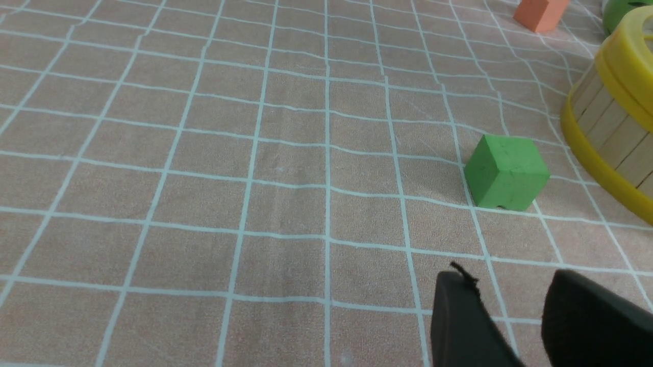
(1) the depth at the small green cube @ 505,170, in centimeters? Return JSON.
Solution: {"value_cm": 28.3}
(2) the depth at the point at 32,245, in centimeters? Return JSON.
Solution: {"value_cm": 23.1}
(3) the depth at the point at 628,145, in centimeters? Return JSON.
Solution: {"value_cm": 31.7}
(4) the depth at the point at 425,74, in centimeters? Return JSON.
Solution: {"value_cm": 42.0}
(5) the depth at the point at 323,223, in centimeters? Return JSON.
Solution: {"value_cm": 27.9}
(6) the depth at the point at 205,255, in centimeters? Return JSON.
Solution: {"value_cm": 24.8}
